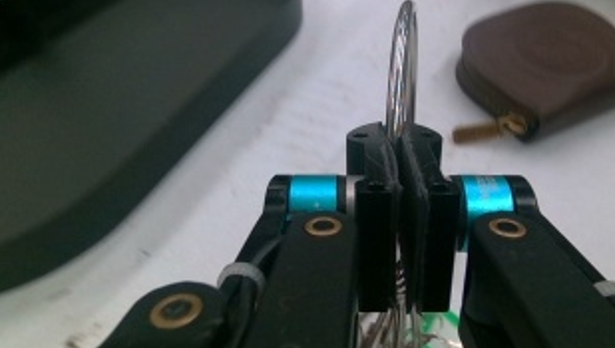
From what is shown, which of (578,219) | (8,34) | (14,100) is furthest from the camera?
(8,34)

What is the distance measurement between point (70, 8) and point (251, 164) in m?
0.189

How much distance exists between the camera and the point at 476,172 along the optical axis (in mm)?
219

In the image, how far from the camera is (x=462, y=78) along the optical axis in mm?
249

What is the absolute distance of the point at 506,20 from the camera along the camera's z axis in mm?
255

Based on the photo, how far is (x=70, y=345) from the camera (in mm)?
176

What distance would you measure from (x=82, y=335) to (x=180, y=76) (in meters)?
0.152

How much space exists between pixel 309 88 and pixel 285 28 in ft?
0.144

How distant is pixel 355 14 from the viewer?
1.016ft

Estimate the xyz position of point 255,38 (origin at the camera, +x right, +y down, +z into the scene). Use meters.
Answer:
(-0.029, -0.077, 0.245)

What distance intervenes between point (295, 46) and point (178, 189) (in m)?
0.127

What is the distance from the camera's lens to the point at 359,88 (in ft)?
0.857

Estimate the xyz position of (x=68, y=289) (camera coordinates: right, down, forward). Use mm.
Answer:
(-97, 47, 190)

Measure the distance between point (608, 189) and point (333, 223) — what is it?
20.2cm

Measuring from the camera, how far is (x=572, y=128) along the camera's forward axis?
0.775ft

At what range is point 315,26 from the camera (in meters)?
0.301

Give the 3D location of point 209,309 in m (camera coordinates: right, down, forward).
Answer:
(-0.013, 0.018, 0.061)

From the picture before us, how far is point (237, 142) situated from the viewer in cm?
23.6

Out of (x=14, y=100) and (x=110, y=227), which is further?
(x=14, y=100)

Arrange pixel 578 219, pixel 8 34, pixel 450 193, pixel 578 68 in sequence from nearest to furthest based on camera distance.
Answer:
pixel 450 193
pixel 578 219
pixel 578 68
pixel 8 34

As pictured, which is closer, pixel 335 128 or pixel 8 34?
pixel 335 128

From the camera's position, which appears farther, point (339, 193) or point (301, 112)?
point (301, 112)

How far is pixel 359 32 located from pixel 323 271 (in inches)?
10.22
